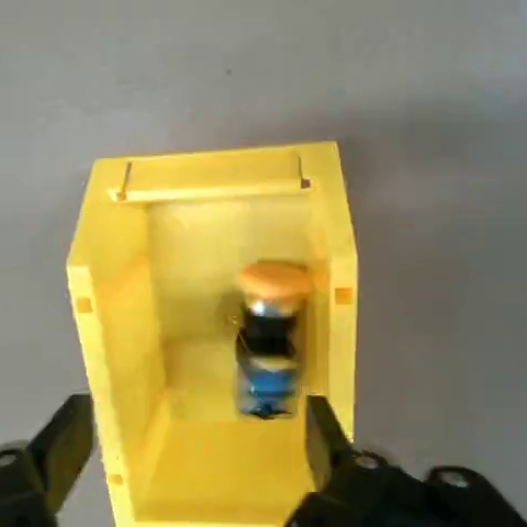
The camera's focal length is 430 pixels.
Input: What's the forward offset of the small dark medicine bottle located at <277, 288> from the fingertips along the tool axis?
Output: Looks like 65 mm.
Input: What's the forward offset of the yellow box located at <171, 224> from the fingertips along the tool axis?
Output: Looks like 86 mm.
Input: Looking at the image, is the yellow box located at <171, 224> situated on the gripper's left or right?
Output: Hmm, left.
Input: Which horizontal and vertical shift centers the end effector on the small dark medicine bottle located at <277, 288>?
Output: Move the gripper 34 mm to the right and 33 mm up.
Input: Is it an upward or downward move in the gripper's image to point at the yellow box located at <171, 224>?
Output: Camera frame says up.
